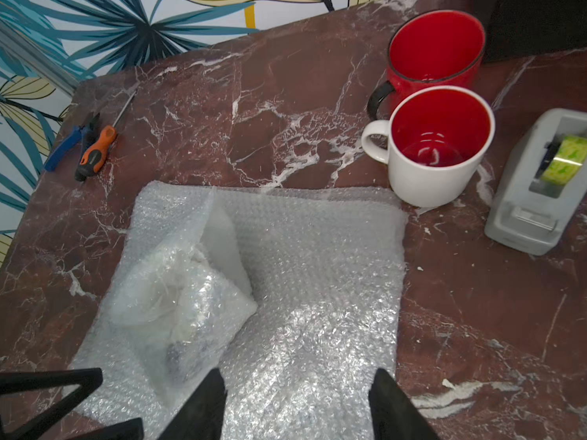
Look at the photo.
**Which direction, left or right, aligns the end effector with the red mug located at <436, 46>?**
Right, that's it.

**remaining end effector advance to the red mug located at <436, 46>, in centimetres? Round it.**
Approximately 29cm.

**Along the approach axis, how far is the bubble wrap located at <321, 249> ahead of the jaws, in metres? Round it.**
Something like 0.21m.

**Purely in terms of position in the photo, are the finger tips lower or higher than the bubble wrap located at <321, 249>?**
The finger tips are lower in the photo.

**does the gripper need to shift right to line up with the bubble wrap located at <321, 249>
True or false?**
true

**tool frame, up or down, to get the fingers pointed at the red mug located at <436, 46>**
The gripper should go up.

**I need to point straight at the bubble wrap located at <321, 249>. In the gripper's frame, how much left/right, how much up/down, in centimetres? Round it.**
You'd move 3cm right and 7cm down.

